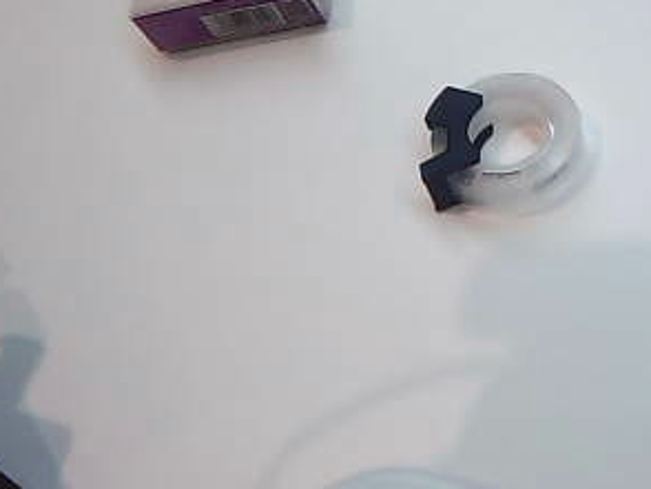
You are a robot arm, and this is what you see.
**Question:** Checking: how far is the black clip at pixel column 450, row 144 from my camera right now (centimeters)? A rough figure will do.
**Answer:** 32cm

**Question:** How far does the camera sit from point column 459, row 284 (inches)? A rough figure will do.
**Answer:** 12in

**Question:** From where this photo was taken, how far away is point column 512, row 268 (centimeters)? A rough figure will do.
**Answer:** 31cm

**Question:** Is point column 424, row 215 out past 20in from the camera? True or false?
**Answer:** false

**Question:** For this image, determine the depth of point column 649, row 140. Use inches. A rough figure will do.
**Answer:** 12in

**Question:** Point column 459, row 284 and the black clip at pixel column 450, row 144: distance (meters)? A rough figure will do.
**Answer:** 0.05m

